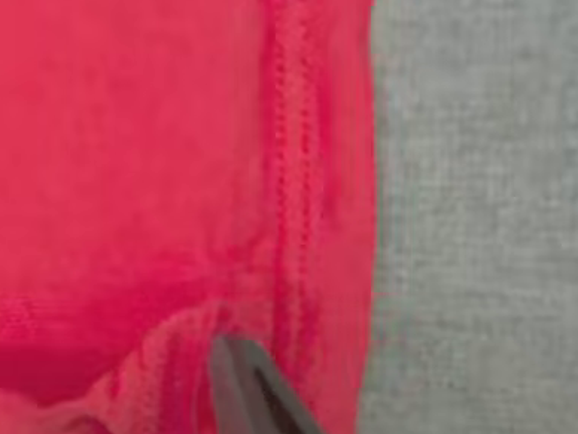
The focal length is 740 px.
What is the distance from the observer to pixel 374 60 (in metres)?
0.13

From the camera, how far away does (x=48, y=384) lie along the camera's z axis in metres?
0.14

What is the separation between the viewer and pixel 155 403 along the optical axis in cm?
12.6

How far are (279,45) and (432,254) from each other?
42mm

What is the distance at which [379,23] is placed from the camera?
13.2cm

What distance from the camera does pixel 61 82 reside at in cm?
13.7

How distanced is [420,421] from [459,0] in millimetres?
68

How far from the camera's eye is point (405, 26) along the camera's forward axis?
134mm

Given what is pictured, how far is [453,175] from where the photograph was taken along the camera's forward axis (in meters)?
0.13

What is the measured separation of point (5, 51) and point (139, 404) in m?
0.07

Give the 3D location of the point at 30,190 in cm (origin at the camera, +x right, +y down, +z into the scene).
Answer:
(-4.9, -0.6, 13.8)

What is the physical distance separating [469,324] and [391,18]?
51 millimetres

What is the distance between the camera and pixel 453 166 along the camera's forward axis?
13.4 cm

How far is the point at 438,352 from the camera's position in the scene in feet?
0.44

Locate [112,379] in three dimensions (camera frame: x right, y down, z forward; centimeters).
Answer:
(-3.0, 2.9, 12.9)

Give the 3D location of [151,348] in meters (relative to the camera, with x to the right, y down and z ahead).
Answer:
(-0.023, 0.023, 0.127)
